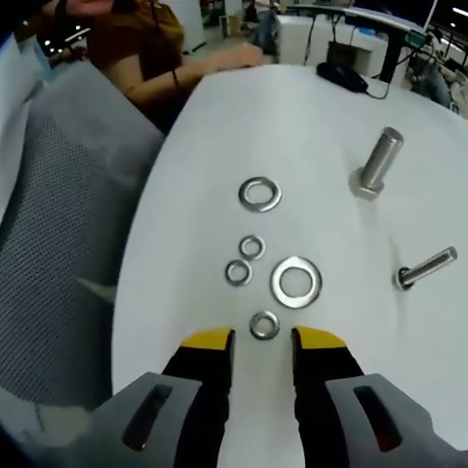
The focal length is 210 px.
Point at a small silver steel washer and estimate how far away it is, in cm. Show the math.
Pixel: (240, 263)
Edges: (225, 272), (252, 272)
Apparent size = 252 - 225 = 27 px
Real size ≈ 1.9 cm
Depth = focal length × real size / apparent size = 210 × 1.9 / 27 = 14.8 cm
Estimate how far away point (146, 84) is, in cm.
30.6
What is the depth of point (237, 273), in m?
0.145
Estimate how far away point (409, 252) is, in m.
0.143
